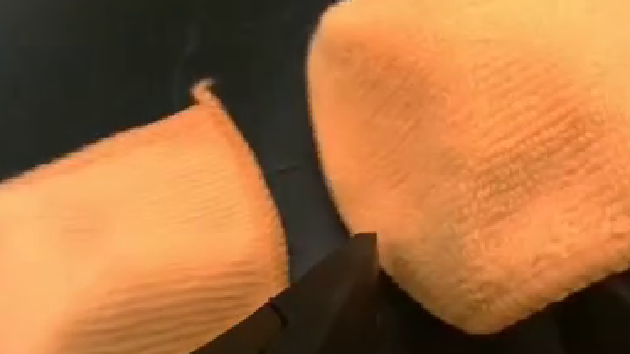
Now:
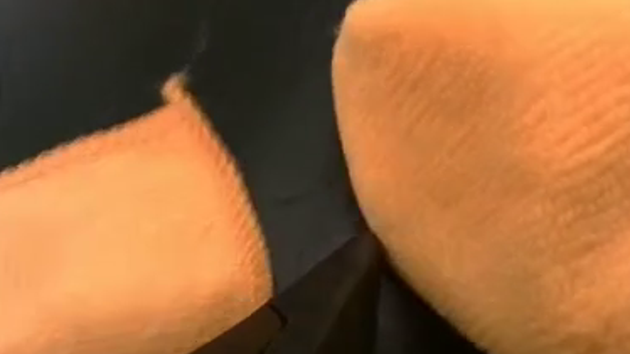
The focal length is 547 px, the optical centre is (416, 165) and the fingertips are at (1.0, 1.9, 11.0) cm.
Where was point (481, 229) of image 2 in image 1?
[421, 200]
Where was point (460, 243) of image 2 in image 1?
[405, 212]
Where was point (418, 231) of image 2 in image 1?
[373, 203]
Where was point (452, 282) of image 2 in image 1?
[397, 244]
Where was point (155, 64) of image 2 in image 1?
[153, 65]
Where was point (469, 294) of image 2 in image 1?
[409, 253]
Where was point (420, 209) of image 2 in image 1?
[375, 185]
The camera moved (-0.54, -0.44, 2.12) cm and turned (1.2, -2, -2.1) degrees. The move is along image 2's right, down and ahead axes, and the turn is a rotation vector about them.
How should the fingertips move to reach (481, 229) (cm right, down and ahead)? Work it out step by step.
Same point in image 1: (421, 200)
Lens distortion: small
Corrected for the turn = (421, 200) rotated by (-1.2, 2, 2.1) degrees = (439, 212)
Parallax in x = 439 - 481 = -42 px
Pixels from centre = 439 - 416 = 23 px
Depth = (focal length * move right - pixels from centre * move ahead) / parallax = (547 * (-0.54) - 23 * 2.12) / (-42) = (-295.38 - 48.76) / (-42) = -344.14 / (-42) = 8.2 cm
Right of the camera = (x - centre x) * depth / focal length = (481 - 416) * 8.2 / 547 = 1.0 cm
Down from the camera = (y - centre y) * depth / focal length = (229 - 165) * 8.2 / 547 = 1.0 cm
Offset = (right, down, depth) - fingertips = (1.0, 1.0, 8.2) - (1.0, 1.9, 11.0) = (0.0, -0.9, -2.8) cm
Would the fingertips close on that exact spot? no
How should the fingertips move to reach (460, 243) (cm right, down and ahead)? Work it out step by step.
Same point in image 1: (405, 212)
Lens distortion: small
Corrected for the turn = (405, 212) rotated by (-1.2, 2, 2.1) degrees = (422, 223)
Parallax in x = 422 - 460 = -38 px
Pixels from centre = 422 - 416 = 6 px
Depth = (focal length * move right - pixels from centre * move ahead) / parallax = (547 * (-0.54) - 6 * 2.12) / (-38) = (-295.38 - 12.72) / (-38) = -308.1 / (-38) = 8.1 cm
Right of the camera = (x - centre x) * depth / focal length = (460 - 416) * 8.1 / 547 = 0.7 cm
Down from the camera = (y - centre y) * depth / focal length = (243 - 165) * 8.1 / 547 = 1.2 cm
Offset = (right, down, depth) - fingertips = (0.7, 1.2, 8.1) - (1.0, 1.9, 11.0) = (-0.3, -0.7, -2.9) cm
Would the fingertips close on that exact spot? maybe
